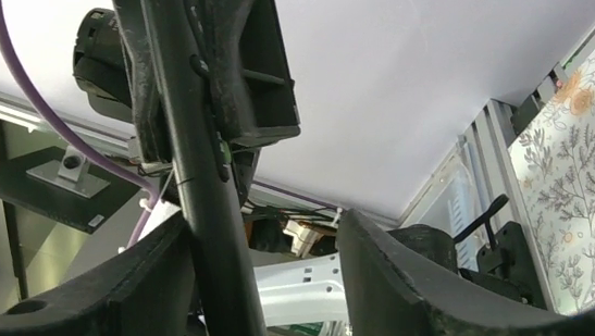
[request] Please report the distance between the lens and the spot at pixel x=225, y=334. Give it in inches. A rough figure will do. Just the number.
[reply] 5
[request] I'm wondering how far the spot at pixel x=457, y=29 is from the spot at pixel x=225, y=334. Give it in inches. A rough figure will do. Just the number.
[reply] 22
[request] How far is the spot at pixel x=457, y=29 from where the picture was taken in inches? A rough figure will do. Just the number.
[reply] 23
[request] What is the direct line distance between the spot at pixel x=99, y=305 and the spot at pixel x=429, y=61 in inches? A rough figure will do. Just the number.
[reply] 24
